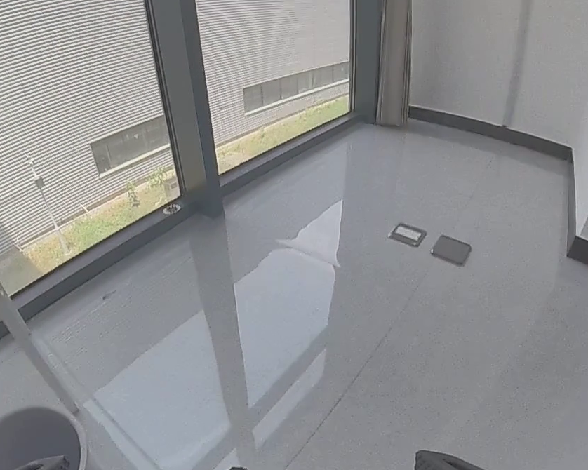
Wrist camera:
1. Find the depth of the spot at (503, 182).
Close to 1.762 m.
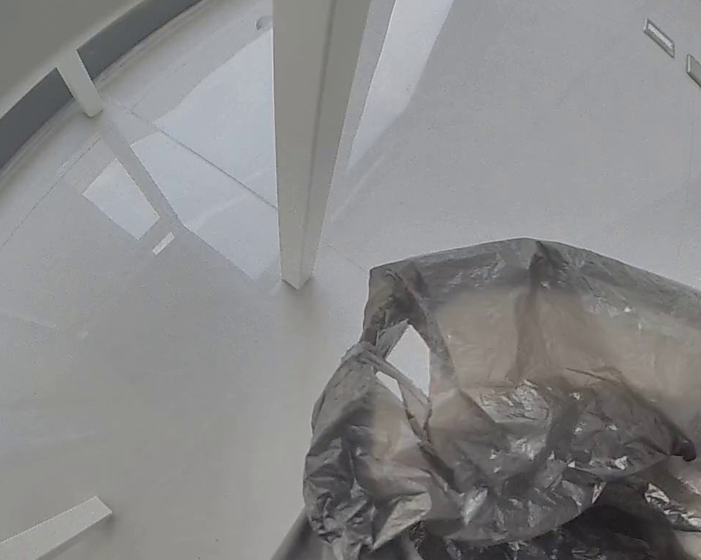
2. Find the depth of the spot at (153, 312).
Close to 0.376 m.
